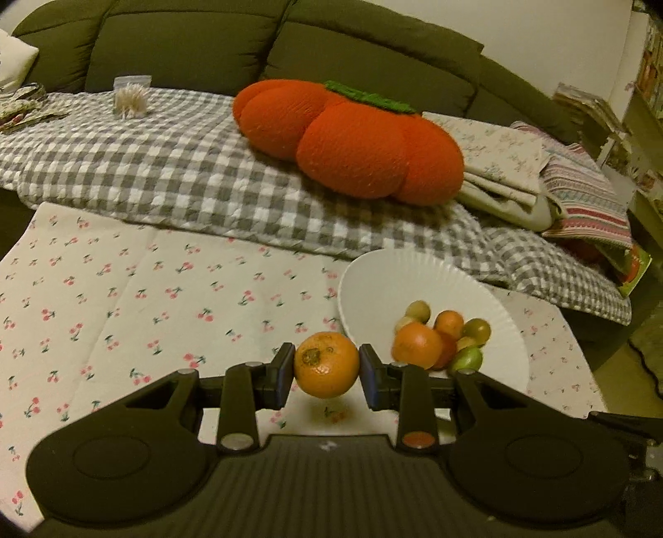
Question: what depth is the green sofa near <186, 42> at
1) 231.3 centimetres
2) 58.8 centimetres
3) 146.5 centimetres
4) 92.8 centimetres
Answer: 2

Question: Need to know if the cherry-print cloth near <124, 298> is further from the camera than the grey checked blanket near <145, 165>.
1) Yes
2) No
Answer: 2

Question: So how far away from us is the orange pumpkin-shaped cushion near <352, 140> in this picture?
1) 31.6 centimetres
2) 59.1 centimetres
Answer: 1

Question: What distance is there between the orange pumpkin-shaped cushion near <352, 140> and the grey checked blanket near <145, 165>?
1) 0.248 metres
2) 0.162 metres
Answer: 1

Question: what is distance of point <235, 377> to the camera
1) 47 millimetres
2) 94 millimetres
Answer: 2

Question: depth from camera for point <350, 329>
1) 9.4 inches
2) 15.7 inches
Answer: 1

